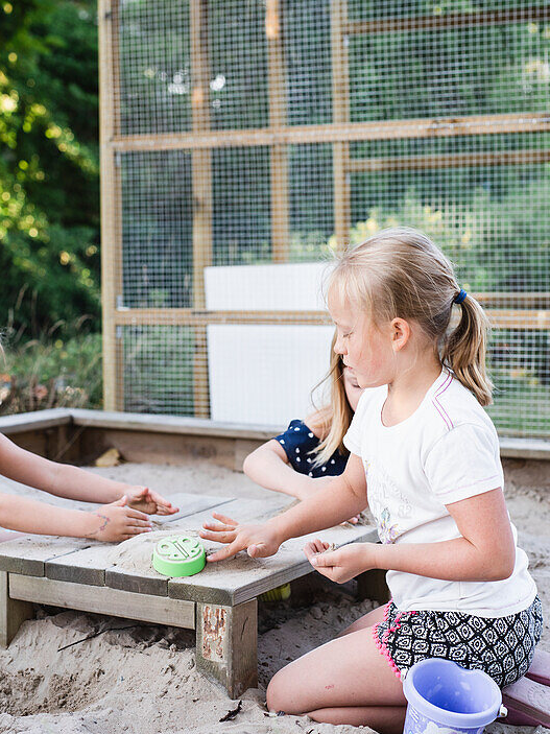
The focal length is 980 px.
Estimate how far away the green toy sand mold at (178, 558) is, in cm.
237.1
